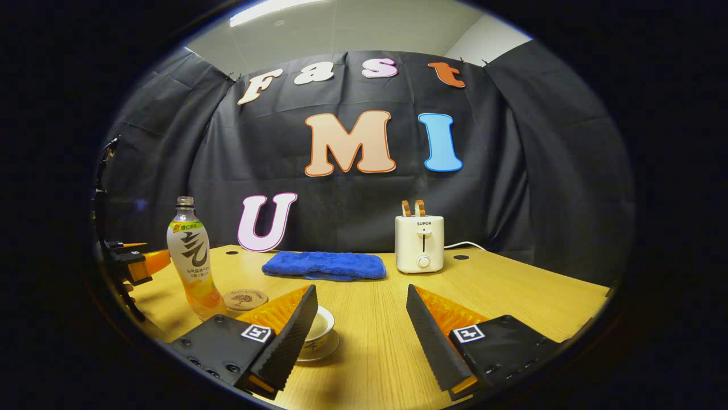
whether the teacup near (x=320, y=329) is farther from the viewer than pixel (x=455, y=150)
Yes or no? No.
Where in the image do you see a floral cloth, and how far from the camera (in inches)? There isn't a floral cloth in this view.
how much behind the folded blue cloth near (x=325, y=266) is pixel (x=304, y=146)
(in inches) 13.8 inches.
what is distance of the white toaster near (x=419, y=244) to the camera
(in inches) It's roughly 18.4 inches from the lens.
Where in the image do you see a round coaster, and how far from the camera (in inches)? (x=244, y=298), 10.5 inches
